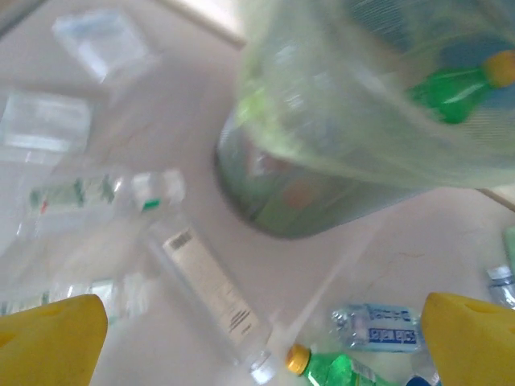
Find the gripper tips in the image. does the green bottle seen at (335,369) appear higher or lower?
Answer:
lower
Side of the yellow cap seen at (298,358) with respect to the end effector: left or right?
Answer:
right
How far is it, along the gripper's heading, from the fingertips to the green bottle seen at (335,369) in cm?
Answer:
approx. 16.2 centimeters
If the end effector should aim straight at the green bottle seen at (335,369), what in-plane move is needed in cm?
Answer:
right: 8.4 centimeters, down: 25.9 centimeters
